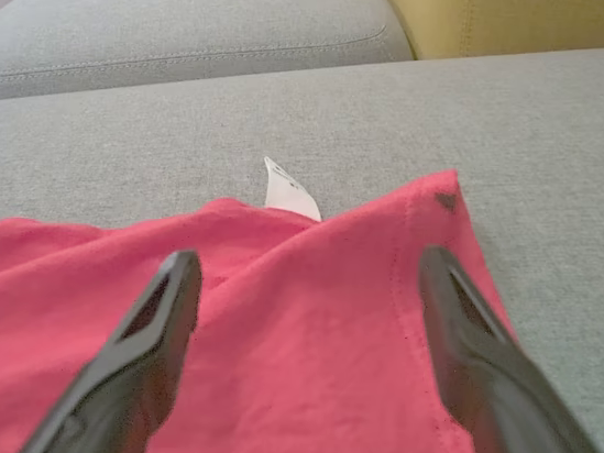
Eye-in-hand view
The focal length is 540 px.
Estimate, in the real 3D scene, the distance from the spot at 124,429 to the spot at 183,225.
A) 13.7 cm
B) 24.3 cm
A
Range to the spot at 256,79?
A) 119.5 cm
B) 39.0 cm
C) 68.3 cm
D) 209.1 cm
B
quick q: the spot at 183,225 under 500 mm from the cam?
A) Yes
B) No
A
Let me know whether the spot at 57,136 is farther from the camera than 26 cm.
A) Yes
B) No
A
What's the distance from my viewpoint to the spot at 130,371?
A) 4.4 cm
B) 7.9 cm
B
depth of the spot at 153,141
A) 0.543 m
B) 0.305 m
B
